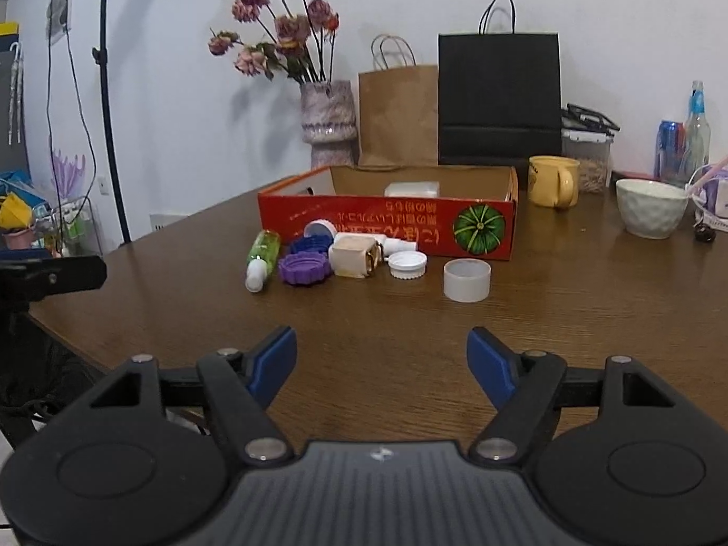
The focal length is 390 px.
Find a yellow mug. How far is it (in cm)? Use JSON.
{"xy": [553, 176], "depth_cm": 61.3}
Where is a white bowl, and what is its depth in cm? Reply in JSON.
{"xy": [652, 209], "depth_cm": 44.2}
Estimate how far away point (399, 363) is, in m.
0.28
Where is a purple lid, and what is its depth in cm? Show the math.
Location: (304, 266)
Edges: (279, 273), (329, 262)
Size in pixels = √((329 - 279)² + (273 - 262)²) = 51 px
Physical size ≈ 5.3 cm
Distance = focal length × physical size / size in pixels = 390 × 5.3 / 51 = 40.5 cm
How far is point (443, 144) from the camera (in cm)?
80.2
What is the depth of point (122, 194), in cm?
145.2
